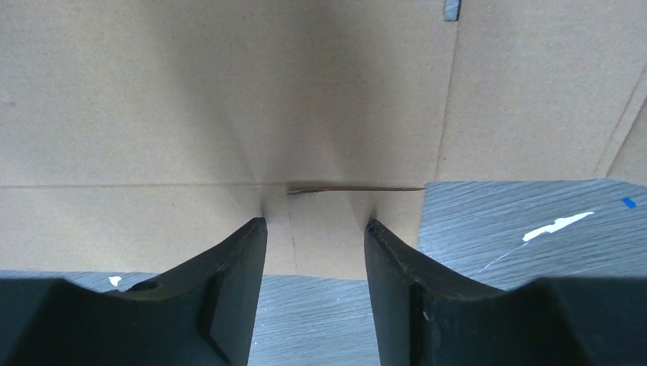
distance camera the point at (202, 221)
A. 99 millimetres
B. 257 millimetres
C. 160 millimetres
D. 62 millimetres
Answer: C. 160 millimetres
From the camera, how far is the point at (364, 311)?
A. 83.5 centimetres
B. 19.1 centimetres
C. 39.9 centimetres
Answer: B. 19.1 centimetres
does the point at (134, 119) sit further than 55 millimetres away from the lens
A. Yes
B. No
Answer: A. Yes
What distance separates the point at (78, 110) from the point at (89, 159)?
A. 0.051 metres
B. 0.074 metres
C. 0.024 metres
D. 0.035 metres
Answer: C. 0.024 metres
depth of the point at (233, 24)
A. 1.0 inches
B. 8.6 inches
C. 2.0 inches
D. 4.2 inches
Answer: D. 4.2 inches
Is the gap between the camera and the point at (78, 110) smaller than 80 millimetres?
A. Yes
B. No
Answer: B. No
